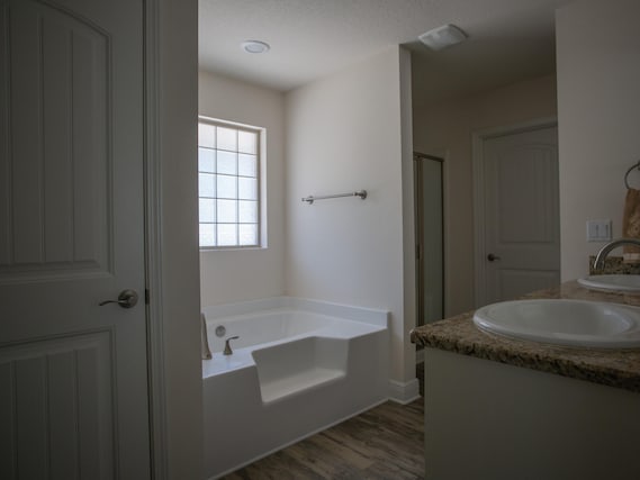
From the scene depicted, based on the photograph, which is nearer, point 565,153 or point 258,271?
point 565,153

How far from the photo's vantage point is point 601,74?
1.98 m

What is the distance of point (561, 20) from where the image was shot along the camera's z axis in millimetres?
2131

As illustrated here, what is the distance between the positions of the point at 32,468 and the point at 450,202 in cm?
345

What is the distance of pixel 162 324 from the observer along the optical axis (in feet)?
4.91

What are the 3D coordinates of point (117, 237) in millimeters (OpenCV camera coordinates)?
(-711, -8, 1418)

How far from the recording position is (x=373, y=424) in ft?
7.68

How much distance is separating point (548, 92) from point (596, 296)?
232cm

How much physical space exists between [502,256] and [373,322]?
58.0 inches

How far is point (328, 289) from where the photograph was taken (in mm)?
3148

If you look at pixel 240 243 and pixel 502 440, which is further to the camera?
pixel 240 243

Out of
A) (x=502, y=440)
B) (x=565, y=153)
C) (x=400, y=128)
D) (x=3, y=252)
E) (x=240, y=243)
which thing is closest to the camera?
(x=502, y=440)

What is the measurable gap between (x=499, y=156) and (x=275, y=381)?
2680 mm

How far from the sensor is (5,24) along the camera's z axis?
1205mm

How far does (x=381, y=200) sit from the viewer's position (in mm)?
2746

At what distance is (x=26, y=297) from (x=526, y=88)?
358 centimetres

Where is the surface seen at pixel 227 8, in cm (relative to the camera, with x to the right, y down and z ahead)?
(-50, -126, 217)

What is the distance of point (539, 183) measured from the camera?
3.20 metres

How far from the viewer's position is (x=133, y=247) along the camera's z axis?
1.45m

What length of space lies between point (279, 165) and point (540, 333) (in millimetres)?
2913

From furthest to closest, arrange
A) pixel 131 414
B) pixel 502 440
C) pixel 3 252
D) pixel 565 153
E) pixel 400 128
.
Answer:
1. pixel 400 128
2. pixel 565 153
3. pixel 131 414
4. pixel 3 252
5. pixel 502 440

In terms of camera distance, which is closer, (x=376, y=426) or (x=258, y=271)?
(x=376, y=426)

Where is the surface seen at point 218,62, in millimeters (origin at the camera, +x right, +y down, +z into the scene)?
(-725, -1277, 2870)
